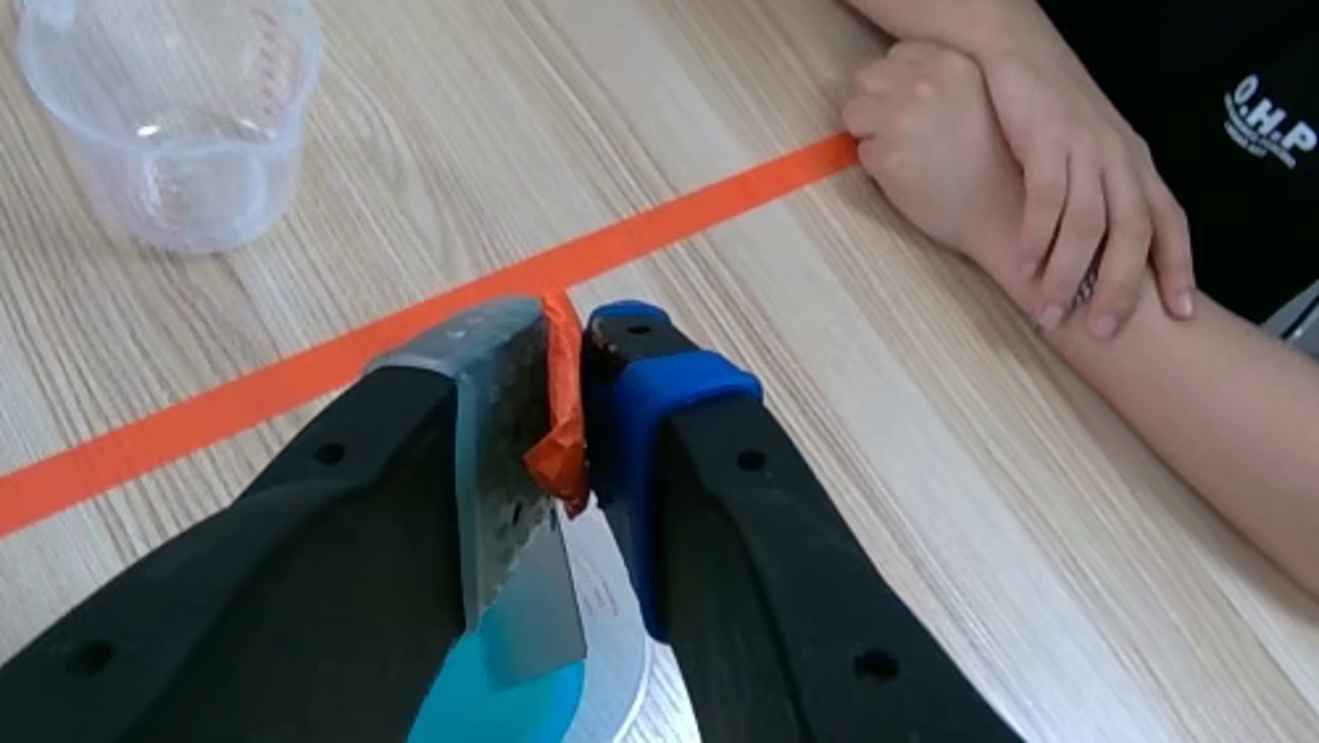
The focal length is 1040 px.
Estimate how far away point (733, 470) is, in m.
0.089
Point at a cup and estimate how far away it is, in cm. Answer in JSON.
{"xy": [167, 51], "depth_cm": 39.4}
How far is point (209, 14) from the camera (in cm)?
38.5
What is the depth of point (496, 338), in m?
0.114
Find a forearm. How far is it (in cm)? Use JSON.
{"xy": [1249, 420], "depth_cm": 46.9}
